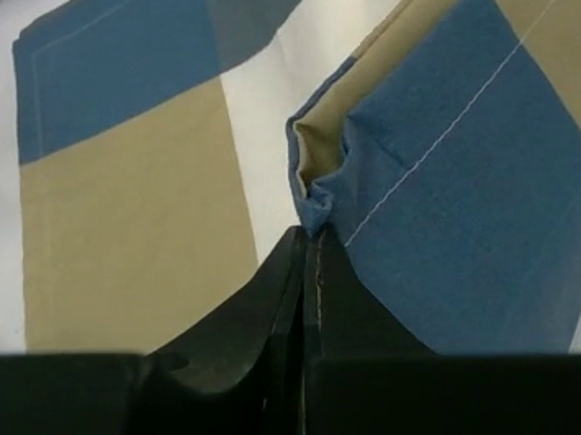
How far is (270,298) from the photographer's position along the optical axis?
100 millimetres

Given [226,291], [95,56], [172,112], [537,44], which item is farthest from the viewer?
[95,56]

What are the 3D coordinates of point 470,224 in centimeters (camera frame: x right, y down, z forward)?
(6.0, 0.2, 21.4)

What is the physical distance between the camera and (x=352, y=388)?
3.3 centimetres

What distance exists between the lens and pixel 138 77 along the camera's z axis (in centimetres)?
41.7

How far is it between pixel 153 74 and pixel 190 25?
0.040 meters

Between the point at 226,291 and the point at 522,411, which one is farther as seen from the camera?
the point at 226,291

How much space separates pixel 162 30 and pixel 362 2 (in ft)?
0.482

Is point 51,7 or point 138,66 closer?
point 138,66

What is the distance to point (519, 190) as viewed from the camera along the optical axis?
0.227 metres

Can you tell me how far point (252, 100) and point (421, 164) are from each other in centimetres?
18.0

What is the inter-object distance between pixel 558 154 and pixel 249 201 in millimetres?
170

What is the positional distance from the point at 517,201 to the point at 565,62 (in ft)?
0.208

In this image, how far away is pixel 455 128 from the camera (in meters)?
0.212

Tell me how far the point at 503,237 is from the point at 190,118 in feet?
0.728

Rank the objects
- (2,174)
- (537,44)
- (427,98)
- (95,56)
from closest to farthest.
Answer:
(427,98) < (537,44) < (95,56) < (2,174)

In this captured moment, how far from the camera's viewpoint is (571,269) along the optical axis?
0.242 metres

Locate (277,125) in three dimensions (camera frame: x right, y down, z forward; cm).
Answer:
(-0.7, -5.1, 35.1)

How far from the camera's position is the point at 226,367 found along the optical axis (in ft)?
0.243

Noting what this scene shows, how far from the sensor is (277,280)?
0.355ft

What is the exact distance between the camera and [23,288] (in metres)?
0.447

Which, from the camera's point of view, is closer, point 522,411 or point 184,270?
point 522,411

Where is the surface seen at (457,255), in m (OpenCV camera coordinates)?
(0.054, 0.012, 0.209)
